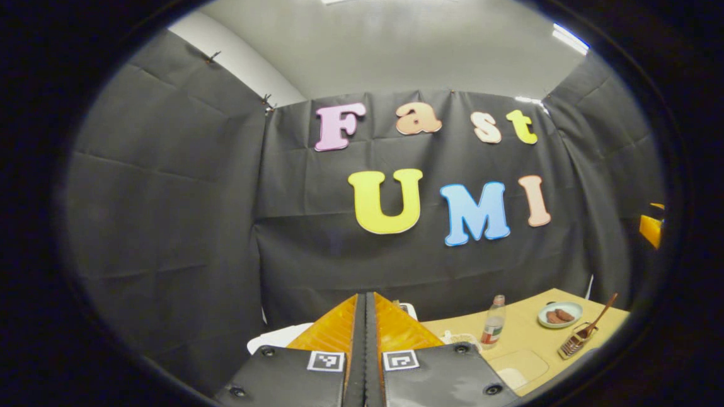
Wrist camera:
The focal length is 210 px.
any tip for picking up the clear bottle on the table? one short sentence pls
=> Grip it gently around the middle and keep it upright so it doesn't tip or get crushed.
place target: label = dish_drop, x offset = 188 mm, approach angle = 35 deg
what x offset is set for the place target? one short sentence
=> The x offset is 188 mm.
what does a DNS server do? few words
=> translates domain names to IP addresses
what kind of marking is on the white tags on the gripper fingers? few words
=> black and white square fiducial markers
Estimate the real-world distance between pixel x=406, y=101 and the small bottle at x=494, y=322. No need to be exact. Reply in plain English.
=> About 4ft apart.
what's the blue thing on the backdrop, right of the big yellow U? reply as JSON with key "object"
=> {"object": "letter M"}
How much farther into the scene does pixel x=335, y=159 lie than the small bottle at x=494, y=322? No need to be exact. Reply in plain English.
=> Just about 2ft.
